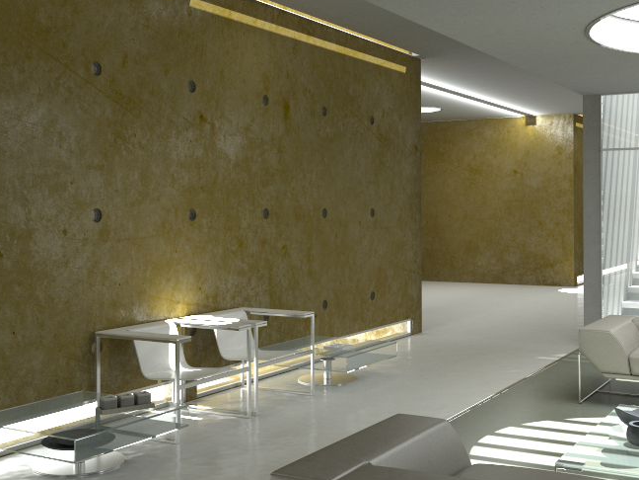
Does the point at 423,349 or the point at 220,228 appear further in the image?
the point at 423,349

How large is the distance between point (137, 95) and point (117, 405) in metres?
2.28

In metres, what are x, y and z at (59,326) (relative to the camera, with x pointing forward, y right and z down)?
(5.79, -1.68, 0.56)

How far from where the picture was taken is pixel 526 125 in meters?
16.8

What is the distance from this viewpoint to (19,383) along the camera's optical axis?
18.1 ft

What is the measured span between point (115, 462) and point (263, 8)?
4181mm

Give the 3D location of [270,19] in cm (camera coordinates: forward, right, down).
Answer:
(776, -43, -197)

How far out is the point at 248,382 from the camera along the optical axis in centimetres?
632

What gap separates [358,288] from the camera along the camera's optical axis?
363 inches

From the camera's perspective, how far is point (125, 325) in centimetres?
630

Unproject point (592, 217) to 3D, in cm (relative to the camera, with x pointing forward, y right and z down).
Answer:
(922, 292, -24)

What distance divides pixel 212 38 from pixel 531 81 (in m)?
6.51

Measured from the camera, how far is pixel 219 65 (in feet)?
23.4

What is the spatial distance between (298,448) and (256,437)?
41cm

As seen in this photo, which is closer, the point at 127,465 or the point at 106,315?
the point at 127,465

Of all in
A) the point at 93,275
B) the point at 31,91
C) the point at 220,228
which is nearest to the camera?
the point at 31,91

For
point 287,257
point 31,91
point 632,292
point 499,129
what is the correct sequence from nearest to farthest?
point 31,91, point 287,257, point 632,292, point 499,129

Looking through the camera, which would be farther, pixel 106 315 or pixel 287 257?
pixel 287 257

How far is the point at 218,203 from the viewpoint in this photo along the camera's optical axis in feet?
23.5

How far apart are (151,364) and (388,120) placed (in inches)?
183

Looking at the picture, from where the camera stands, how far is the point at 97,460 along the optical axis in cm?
529

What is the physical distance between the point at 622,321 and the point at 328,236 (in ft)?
9.79

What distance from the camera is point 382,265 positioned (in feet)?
31.7
